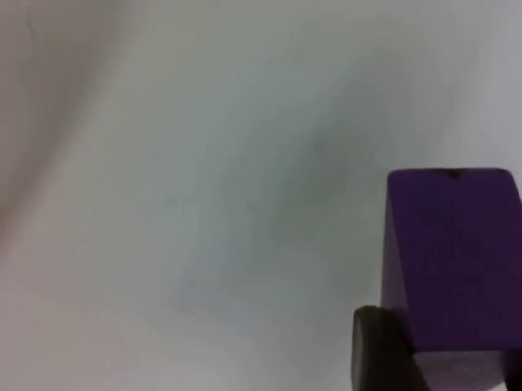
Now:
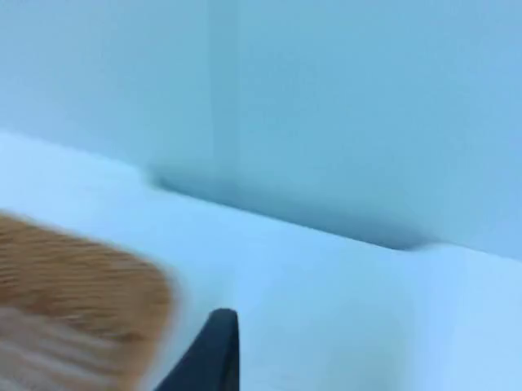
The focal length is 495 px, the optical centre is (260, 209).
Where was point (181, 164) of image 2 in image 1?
out of view
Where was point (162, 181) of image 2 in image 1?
out of view
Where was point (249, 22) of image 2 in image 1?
out of view
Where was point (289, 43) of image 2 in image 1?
out of view
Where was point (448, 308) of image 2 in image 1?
out of view
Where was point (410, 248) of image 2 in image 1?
out of view
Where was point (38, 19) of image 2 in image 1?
out of view
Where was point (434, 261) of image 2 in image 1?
out of view
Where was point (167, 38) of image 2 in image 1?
out of view
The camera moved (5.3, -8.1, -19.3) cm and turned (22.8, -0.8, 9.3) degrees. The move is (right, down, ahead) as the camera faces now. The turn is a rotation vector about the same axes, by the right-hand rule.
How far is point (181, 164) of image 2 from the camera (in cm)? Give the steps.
In image 1: out of view, so can't triangulate
Estimated depth ≈ 68.4 cm
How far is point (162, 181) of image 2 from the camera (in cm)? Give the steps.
In image 1: out of view, so can't triangulate
Estimated depth ≈ 73.1 cm
